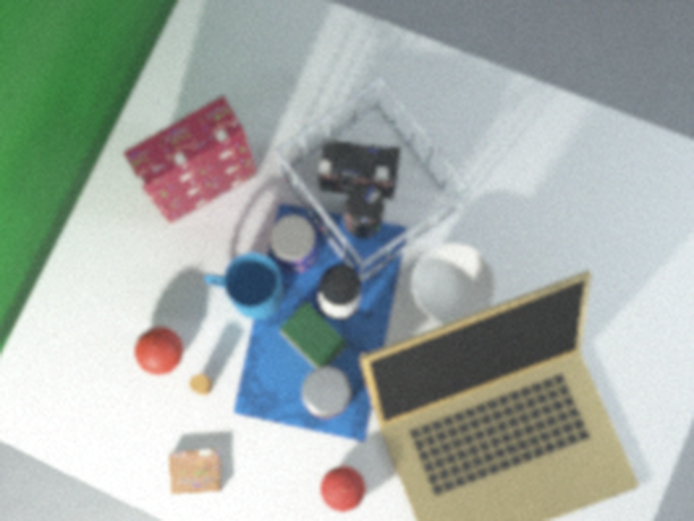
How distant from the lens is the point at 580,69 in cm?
223.9

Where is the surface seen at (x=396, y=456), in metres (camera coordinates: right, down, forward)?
(0.080, 0.316, 1.349)

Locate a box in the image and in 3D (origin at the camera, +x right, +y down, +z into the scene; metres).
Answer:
[192,161], at (-0.232, -0.148, 1.259)

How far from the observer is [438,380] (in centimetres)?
130.9

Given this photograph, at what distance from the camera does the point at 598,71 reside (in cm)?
223.8

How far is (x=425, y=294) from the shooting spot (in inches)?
55.57

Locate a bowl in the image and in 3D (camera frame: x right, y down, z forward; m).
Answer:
[454,281], at (0.177, 0.036, 1.424)

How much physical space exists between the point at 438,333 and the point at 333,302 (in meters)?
0.172

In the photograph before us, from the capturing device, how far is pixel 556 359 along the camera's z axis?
1.386m

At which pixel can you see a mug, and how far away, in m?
(250,286), 1.418 m

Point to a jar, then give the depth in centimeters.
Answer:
(294,244), 132.9 centimeters

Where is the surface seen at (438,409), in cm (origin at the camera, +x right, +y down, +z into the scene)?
(14.7, 24.2, 136.7)

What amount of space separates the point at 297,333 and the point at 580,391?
0.462 meters

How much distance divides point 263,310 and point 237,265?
87 mm

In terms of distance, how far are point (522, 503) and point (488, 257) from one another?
0.403m

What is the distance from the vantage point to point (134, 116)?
1491 millimetres

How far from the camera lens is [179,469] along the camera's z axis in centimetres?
132.5

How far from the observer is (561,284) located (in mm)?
1222
